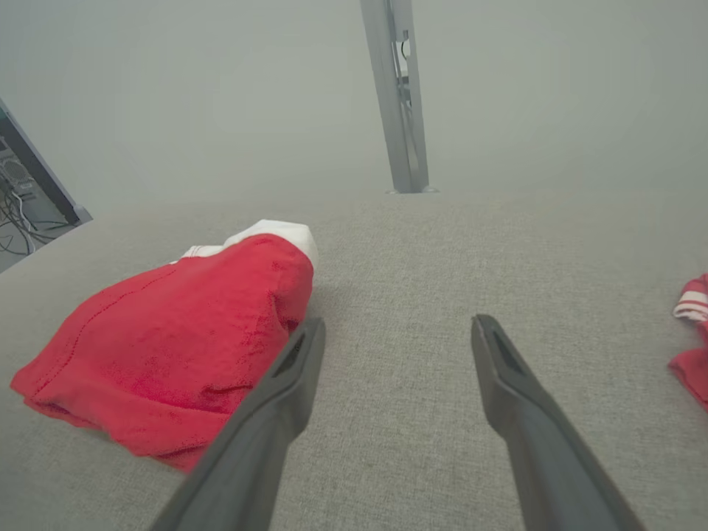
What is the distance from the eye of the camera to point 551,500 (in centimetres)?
5.3

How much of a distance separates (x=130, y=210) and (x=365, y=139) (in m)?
0.414

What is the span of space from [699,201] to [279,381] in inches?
16.50

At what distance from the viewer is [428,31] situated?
57.7 centimetres

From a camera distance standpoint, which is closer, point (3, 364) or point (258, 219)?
point (3, 364)

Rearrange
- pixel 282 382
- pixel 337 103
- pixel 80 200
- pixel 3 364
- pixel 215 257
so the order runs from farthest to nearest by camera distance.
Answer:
1. pixel 80 200
2. pixel 337 103
3. pixel 3 364
4. pixel 215 257
5. pixel 282 382

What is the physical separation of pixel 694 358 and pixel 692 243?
0.143 meters

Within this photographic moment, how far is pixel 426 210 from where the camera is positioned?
39.0 centimetres

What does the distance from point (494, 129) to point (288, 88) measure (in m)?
0.379

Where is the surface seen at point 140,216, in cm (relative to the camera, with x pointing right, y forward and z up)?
(-30.9, 56.9, 7.0)

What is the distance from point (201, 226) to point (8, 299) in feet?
0.717

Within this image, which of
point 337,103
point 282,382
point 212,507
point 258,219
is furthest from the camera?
point 337,103

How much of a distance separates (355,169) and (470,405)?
2.088 feet

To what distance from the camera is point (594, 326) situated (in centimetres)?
20.8

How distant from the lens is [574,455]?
5.7 centimetres

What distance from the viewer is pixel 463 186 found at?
0.709 m

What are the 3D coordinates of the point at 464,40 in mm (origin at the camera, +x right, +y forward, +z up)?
(169, 564, 344)

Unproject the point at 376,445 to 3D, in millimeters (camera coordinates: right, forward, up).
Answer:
(11, 185, -95)

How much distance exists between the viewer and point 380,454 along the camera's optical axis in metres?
0.181

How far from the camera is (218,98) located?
77.3 cm

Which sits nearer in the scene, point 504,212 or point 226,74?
point 504,212

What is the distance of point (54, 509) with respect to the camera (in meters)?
0.209

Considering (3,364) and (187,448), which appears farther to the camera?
(3,364)
